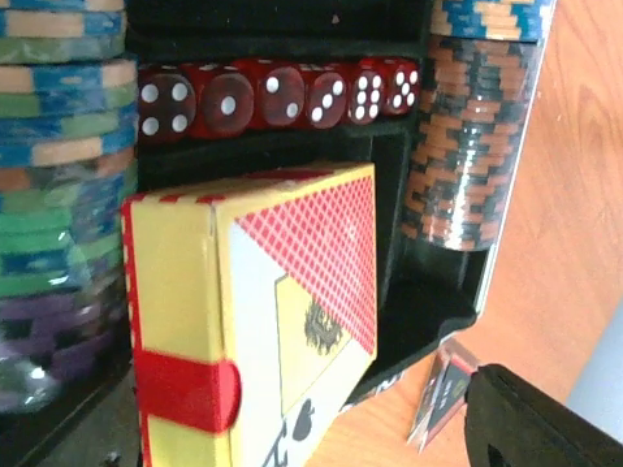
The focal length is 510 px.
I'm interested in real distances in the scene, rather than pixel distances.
From point (537, 351), how far is point (396, 302)? Roughly is fine.
=> Approx. 11in
Tell me the distance from the viewpoint to point (340, 336). Roughly is fine.
=> Approx. 5in
Quick check: how far is point (414, 277) from point (96, 407)? Roughly is fine.
=> Approx. 6in
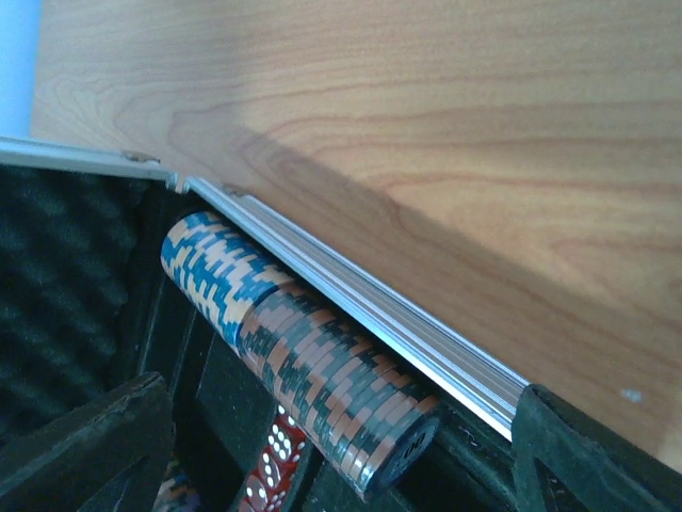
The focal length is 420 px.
From point (544, 450), how far is point (130, 121)? Roughly is fine.
=> Approx. 14in
Tell me the distance from the viewpoint to point (574, 485). Roughly is fine.
=> Approx. 3in
Quick check: how far is point (545, 376) from point (185, 16)? Roughly is fine.
=> Approx. 11in
